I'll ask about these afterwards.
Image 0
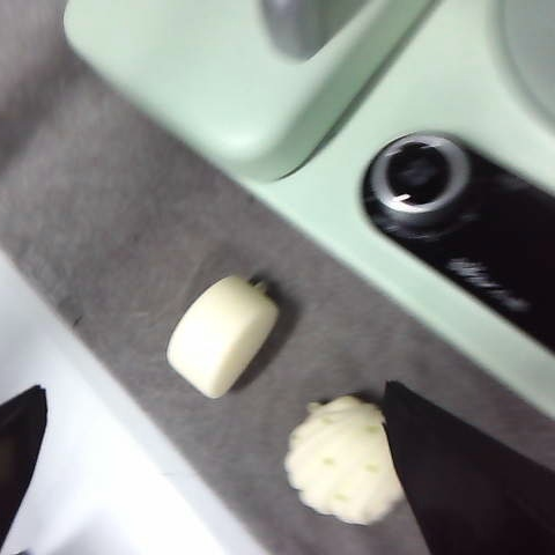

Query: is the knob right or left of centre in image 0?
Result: right
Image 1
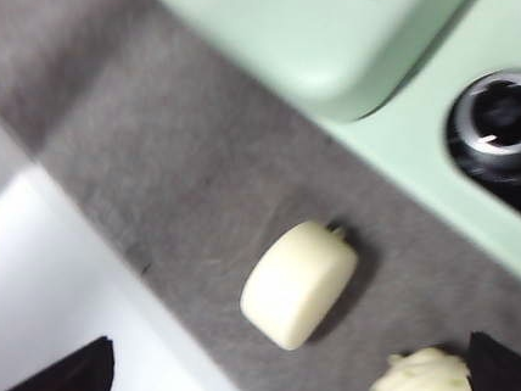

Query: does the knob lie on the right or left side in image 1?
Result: right
